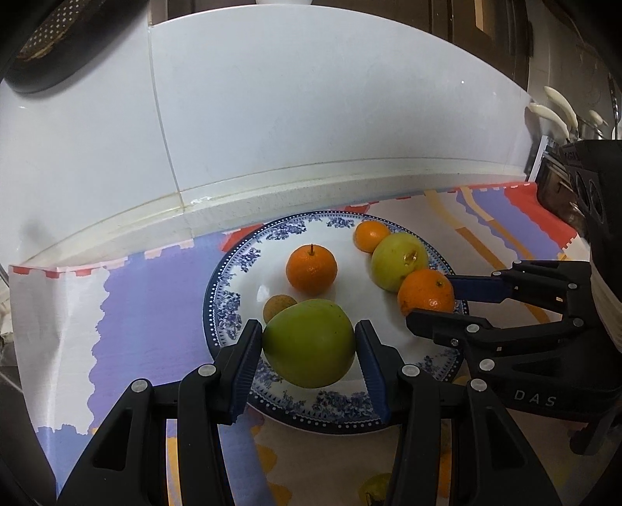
**Give me the range from the camera to the surface at <325, 404>.
a) 24cm
b) 13cm**
b) 13cm

**Please report the distance between the lens and the surface at <457, 130>.
a) 59cm
b) 130cm
c) 27cm
d) 285cm**
c) 27cm

**Seen from the camera, which is farther off, the surface at <216, 186> or the surface at <336, 301>?
a) the surface at <216, 186>
b) the surface at <336, 301>**
a) the surface at <216, 186>

**Tell me the distance between the surface at <336, 301> and the surface at <198, 329>.
a) 4cm
b) 12cm
c) 6cm
d) 2cm**
b) 12cm

**Please report the distance between the lens and the surface at <198, 329>.
a) 28cm
b) 17cm**
b) 17cm

**does the surface at <332, 258> sit further than 30cm away from the lens
a) Yes
b) No**
b) No

**In this picture, how far from the camera is the surface at <120, 288>?
a) 20cm
b) 10cm**
a) 20cm

**What's the as-the-crow-flies distance from the surface at <120, 288> to the surface at <216, 186>?
a) 16cm
b) 9cm**
a) 16cm

